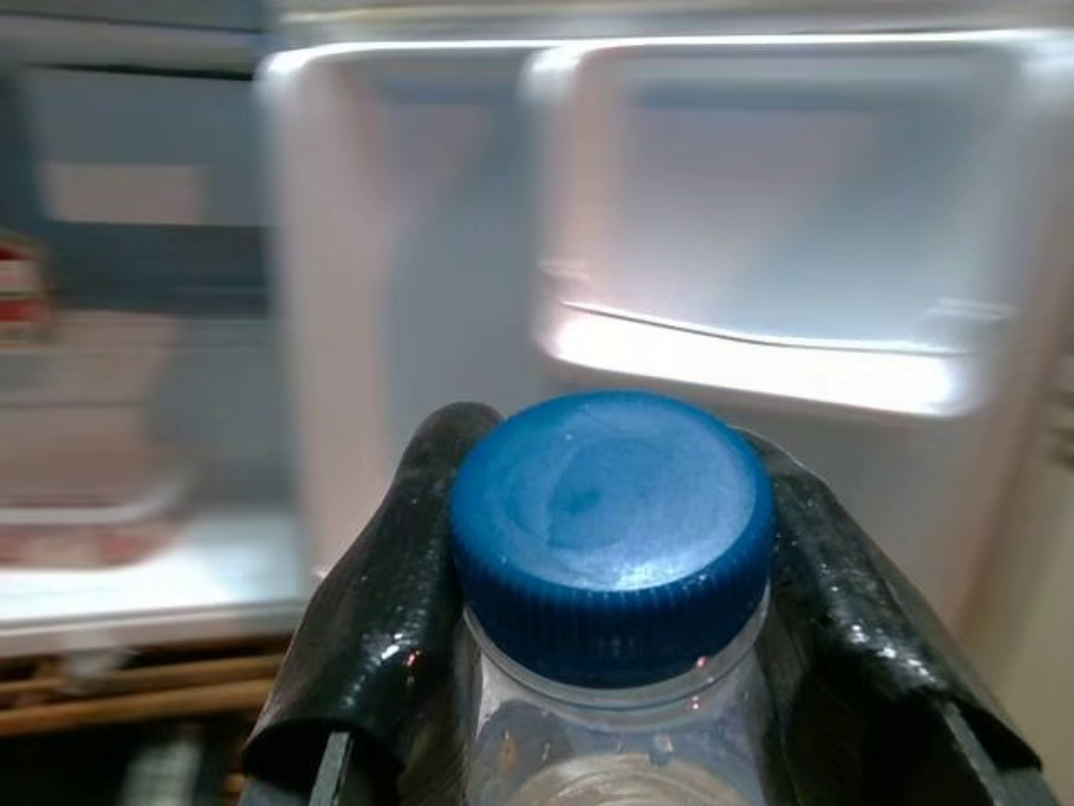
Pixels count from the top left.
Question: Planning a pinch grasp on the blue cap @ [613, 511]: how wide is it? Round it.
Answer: about 3 centimeters

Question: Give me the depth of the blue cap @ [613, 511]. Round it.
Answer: about 6 centimeters

